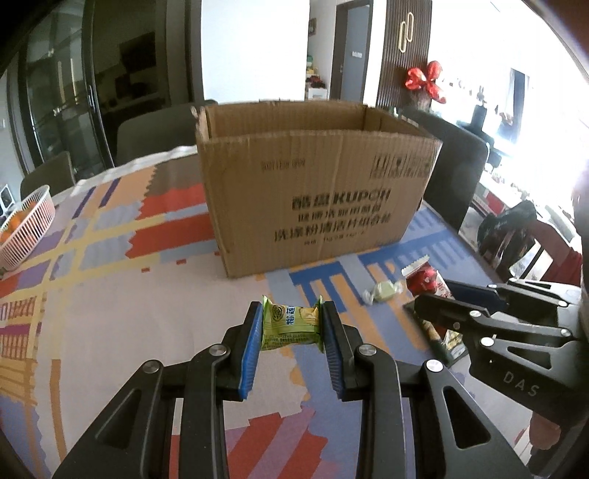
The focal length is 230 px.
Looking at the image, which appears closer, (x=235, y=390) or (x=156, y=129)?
(x=235, y=390)

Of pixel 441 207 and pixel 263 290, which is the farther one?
pixel 441 207

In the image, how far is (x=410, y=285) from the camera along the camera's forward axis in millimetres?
149

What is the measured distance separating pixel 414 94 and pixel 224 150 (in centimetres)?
280.4

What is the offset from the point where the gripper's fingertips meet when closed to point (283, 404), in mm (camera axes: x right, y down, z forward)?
(-6, 90, 23)

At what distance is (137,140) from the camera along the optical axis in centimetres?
53.6

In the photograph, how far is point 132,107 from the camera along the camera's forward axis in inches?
80.87

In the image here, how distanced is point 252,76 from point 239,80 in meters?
0.076

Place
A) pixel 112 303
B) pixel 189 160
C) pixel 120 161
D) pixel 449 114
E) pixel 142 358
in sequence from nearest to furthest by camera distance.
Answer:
1. pixel 142 358
2. pixel 112 303
3. pixel 189 160
4. pixel 120 161
5. pixel 449 114

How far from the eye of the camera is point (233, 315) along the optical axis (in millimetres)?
210

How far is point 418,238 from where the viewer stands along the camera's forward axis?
0.296 meters

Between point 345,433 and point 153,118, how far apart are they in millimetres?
850

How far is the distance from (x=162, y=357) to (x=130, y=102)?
3.528 m

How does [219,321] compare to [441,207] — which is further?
[441,207]

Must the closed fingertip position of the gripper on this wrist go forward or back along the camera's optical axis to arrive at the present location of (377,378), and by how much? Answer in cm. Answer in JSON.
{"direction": "back", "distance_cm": 6.9}

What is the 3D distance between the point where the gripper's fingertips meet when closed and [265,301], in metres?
0.019

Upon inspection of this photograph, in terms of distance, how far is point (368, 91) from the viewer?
6.586 ft

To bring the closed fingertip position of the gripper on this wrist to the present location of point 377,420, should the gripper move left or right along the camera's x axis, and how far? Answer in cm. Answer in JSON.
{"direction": "right", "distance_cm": 2.3}

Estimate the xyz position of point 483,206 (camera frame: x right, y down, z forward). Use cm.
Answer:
(162.9, -37.2, 138.3)

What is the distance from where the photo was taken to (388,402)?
0.166ft

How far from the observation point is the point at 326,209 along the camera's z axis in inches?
7.90

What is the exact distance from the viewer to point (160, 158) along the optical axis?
480mm

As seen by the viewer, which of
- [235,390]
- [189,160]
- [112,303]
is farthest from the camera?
[189,160]

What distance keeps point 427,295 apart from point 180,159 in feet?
1.821

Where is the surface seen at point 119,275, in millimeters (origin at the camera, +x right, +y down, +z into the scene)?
(-225, 32, 231)

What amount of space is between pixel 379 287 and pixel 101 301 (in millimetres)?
330

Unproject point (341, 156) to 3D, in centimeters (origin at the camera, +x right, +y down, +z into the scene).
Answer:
(3.9, -7.3, 16.2)
